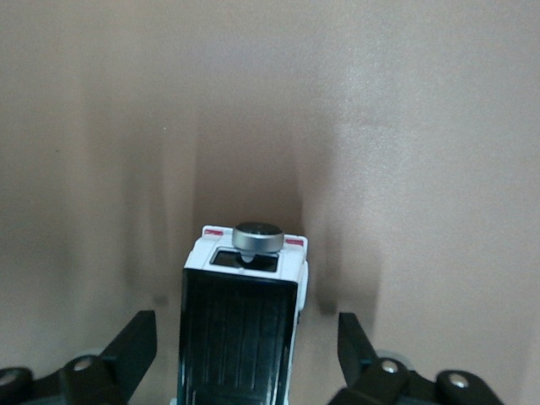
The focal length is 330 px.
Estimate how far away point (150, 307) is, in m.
0.18
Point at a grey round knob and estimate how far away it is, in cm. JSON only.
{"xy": [257, 237], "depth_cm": 12.6}
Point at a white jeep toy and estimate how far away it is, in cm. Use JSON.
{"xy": [241, 317], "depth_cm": 11.9}
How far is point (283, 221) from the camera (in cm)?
16.4
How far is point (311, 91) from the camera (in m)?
0.15
